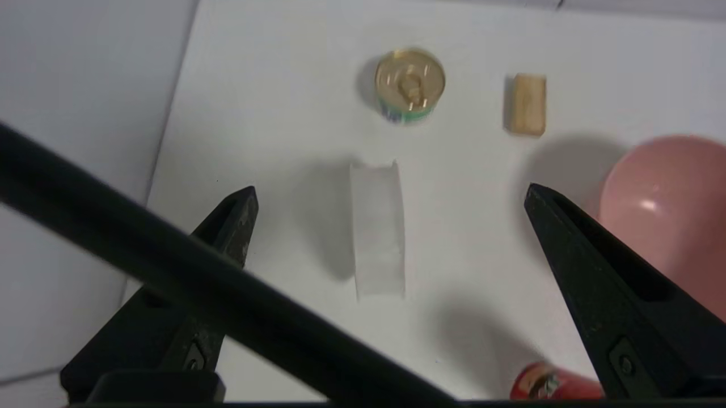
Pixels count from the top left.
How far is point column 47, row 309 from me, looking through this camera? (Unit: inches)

It's roughly 10 in from the lens.

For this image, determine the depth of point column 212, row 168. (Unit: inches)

About 14 in.

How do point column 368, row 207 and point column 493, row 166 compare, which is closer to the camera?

That's point column 368, row 207.

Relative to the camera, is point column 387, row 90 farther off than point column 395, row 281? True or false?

True.

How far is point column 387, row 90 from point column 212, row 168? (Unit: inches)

Roughly 7 in.

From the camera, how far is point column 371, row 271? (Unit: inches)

Somewhere near 11 in.

